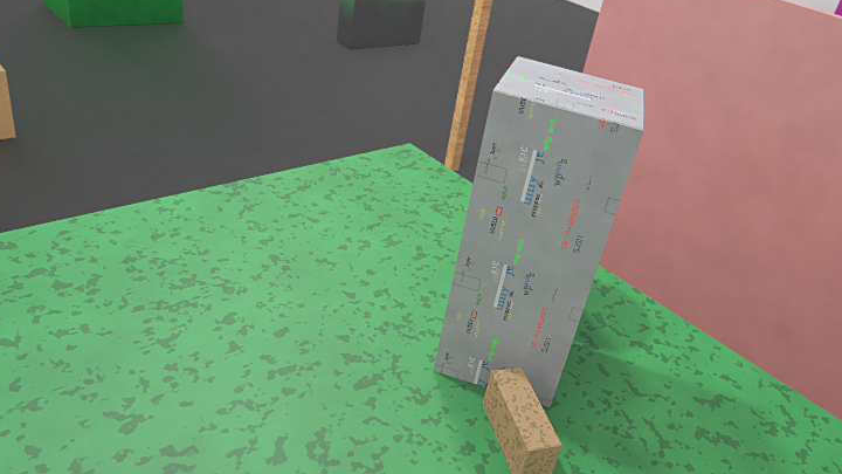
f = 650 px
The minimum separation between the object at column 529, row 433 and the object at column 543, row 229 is 0.004 metres.
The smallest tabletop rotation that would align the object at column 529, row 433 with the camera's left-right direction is 75 deg.
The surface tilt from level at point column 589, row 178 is 90 deg.
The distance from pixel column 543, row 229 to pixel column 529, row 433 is 0.117 metres.
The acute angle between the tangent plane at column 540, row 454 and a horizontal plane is 89 deg.
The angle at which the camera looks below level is 33 deg.
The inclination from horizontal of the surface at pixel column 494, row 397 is 90 deg.
